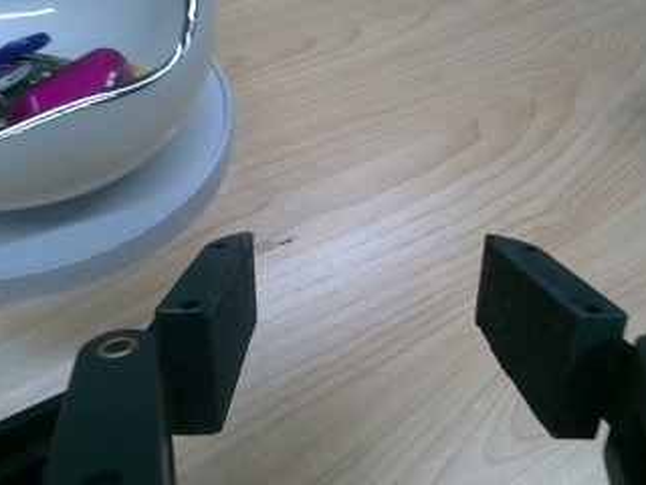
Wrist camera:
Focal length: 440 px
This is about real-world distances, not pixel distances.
- How distant is the spot at (535, 146) from the spot at (630, 150)?
- 6.5 centimeters
- What's the 3D distance the spot at (406, 160) to the spot at (396, 461)?
- 13.7 centimeters
- Judging from the image, how far is the spot at (138, 49) from the spot at (221, 152)?
- 5.2 centimeters
- Please report the distance between the lens and the spot at (406, 160).
- 21.9 centimeters
- Looking at this photo, what's the depth of the spot at (138, 49)?
- 17.6 centimeters
- Relative to the camera, is the spot at (221, 152) nearer than the spot at (396, 461)? Answer yes or no.
- no
- Checking: how far is the spot at (463, 43) from my camera right now?
- 28.6 centimeters
